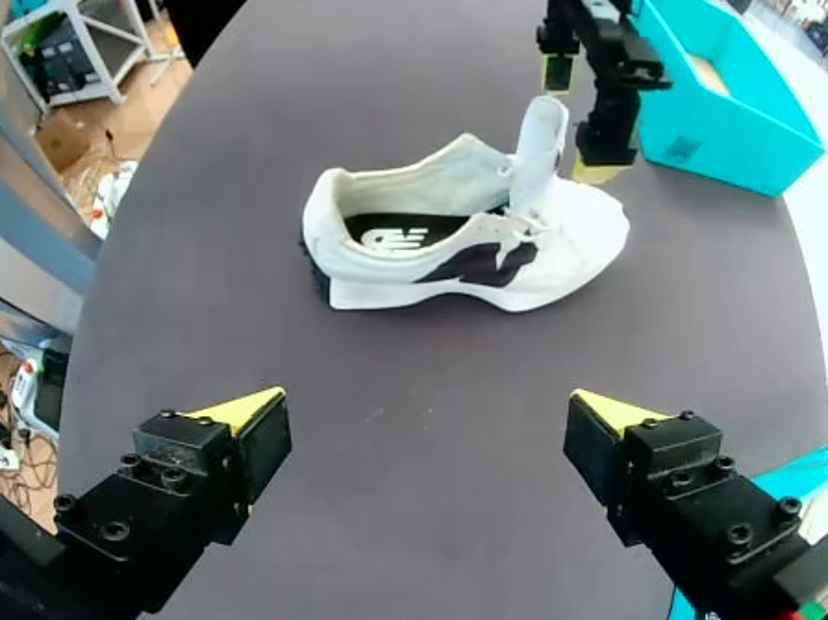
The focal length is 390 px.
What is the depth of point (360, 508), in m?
0.259
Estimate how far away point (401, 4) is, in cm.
55.8
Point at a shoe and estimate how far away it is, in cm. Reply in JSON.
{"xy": [458, 235], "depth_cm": 26.0}
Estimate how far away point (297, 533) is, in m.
0.242
